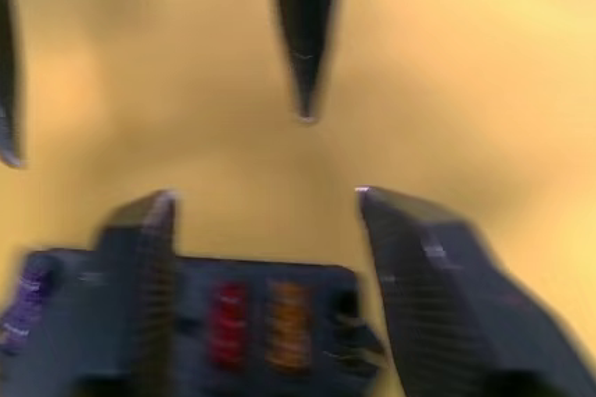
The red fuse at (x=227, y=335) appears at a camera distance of 5.3 in.
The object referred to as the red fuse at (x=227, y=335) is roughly 0.8 in long.
